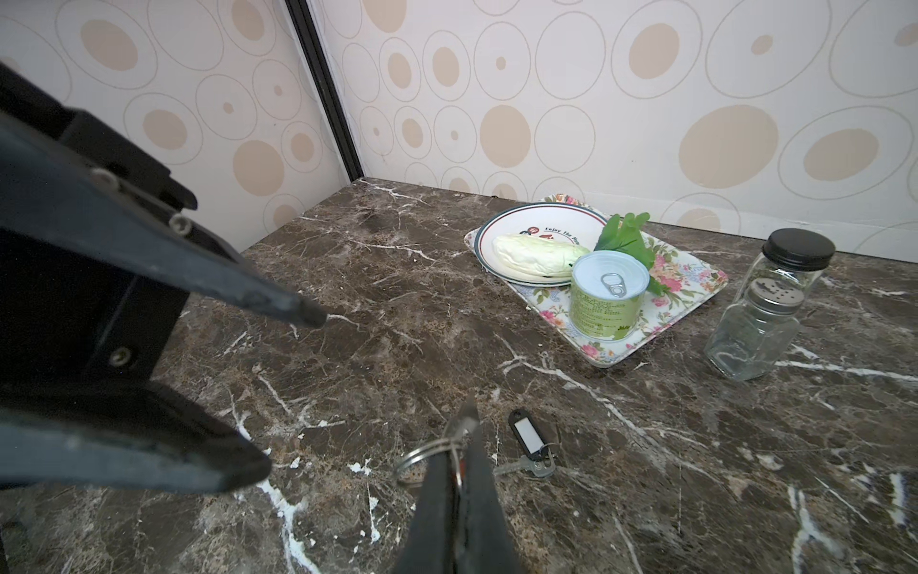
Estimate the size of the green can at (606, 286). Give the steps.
True size ≈ 9.3 cm
Edges: (591, 337), (618, 251)
Size in pixels = √((618 − 591)² + (337 − 251)²) = 90 px
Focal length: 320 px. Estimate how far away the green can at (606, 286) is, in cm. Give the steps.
Distance = focal length × true size / size in pixels = 320 × 9.3 / 90 = 33.1 cm
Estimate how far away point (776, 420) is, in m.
0.274
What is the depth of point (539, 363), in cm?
34.9
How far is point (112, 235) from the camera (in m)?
0.067
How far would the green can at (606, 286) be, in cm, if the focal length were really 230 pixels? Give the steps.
Distance = focal length × true size / size in pixels = 230 × 9.3 / 90 = 23.8 cm
